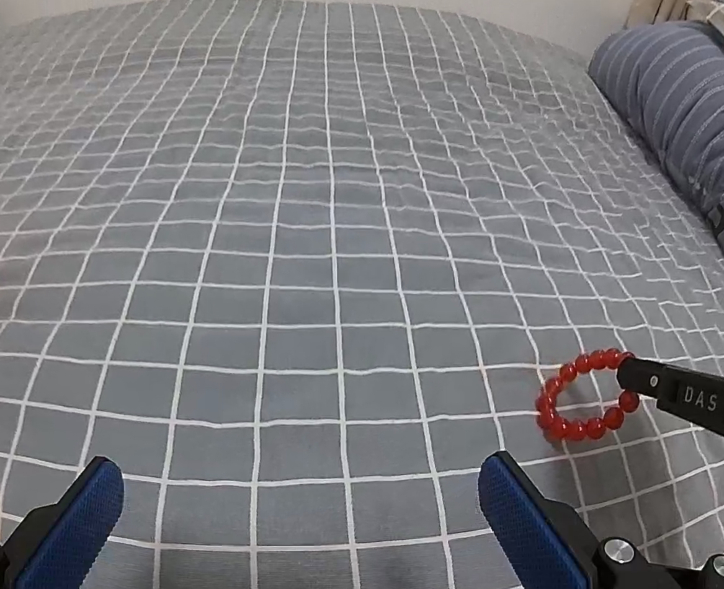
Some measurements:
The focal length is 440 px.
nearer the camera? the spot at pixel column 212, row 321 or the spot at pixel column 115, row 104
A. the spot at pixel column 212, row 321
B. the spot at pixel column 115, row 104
A.
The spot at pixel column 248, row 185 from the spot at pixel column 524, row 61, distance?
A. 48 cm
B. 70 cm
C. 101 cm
B.
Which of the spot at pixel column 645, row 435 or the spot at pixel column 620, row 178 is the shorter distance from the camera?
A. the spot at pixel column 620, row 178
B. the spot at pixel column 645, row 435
B.
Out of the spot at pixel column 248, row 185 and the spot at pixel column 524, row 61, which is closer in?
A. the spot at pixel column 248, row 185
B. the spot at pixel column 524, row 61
A.
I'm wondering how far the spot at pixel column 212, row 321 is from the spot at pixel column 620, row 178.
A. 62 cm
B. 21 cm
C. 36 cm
A.
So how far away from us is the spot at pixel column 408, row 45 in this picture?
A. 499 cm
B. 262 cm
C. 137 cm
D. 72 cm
D.
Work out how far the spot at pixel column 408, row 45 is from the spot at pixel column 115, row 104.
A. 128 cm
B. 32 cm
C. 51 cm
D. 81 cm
C.
